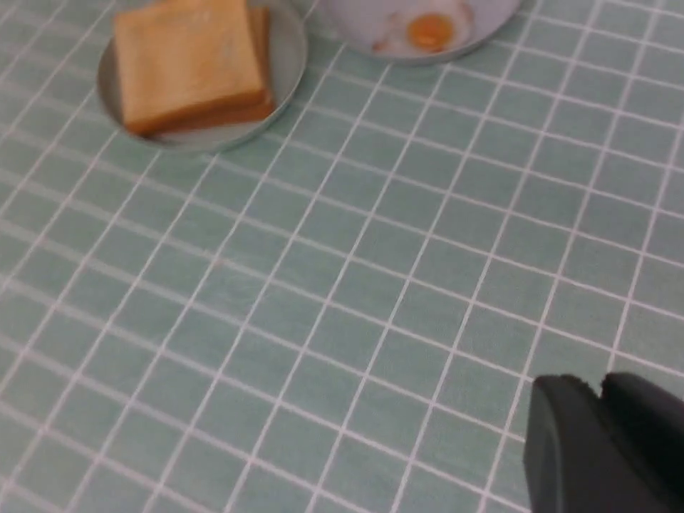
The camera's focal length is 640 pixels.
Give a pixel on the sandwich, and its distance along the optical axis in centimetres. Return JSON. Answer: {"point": [186, 61], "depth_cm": 53.9}
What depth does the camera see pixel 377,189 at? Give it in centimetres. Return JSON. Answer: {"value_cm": 52.1}
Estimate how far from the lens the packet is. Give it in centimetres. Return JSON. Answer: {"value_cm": null}
